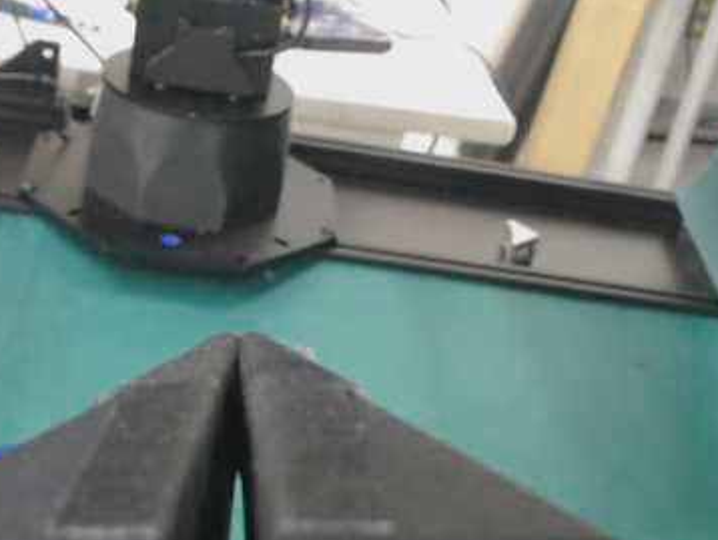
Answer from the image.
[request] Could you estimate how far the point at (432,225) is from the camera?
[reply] around 87.7 cm
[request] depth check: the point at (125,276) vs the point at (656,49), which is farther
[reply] the point at (656,49)
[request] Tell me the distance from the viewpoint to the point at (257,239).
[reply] around 76.2 cm
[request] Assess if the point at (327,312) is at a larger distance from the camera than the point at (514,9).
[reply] no
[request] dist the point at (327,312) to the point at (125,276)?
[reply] around 11.8 cm
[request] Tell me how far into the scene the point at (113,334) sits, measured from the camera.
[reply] around 68.0 cm
